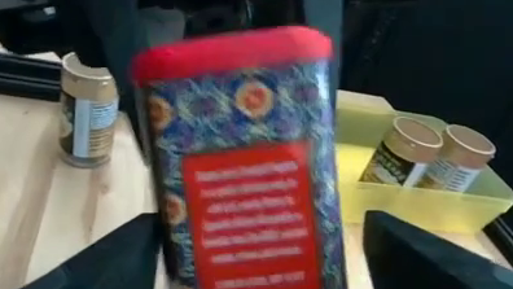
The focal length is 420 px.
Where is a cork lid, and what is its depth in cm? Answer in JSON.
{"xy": [469, 149], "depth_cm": 47.7}
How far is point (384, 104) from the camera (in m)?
0.816
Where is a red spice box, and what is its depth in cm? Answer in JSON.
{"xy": [233, 86], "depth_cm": 9.3}
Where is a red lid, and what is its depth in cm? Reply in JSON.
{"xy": [264, 47], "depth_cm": 9.3}
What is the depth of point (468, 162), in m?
0.484
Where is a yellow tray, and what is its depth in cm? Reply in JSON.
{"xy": [443, 211], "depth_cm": 49.9}
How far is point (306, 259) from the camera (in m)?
0.093
